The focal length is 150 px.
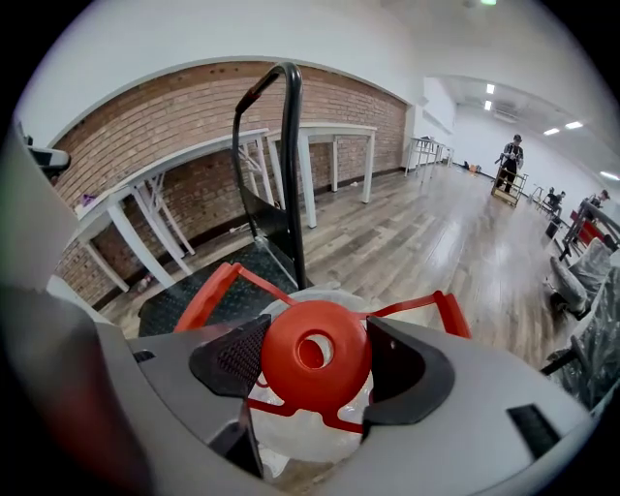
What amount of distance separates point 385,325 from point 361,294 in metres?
0.71

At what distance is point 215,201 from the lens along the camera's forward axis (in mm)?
1086

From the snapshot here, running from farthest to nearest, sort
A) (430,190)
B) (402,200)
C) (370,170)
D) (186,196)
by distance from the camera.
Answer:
1. (430,190)
2. (402,200)
3. (370,170)
4. (186,196)

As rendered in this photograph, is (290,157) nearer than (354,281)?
Yes

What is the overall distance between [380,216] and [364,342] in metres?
1.37

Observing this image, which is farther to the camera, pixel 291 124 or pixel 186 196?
pixel 186 196

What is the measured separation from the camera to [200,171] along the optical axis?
89.4 centimetres

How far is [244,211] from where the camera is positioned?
4.287 ft

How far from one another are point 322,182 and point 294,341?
184.5 cm

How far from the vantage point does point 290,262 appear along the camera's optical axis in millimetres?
681

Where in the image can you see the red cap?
[315,354]

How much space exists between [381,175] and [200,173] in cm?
263.1

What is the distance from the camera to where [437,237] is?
3.285ft

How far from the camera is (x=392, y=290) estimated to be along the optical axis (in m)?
0.72

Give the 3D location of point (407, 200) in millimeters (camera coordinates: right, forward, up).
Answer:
(1086, 1557, 580)

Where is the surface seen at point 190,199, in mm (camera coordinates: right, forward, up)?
(-1032, 939, 400)

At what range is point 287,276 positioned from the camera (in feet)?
2.05

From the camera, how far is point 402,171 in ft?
8.60
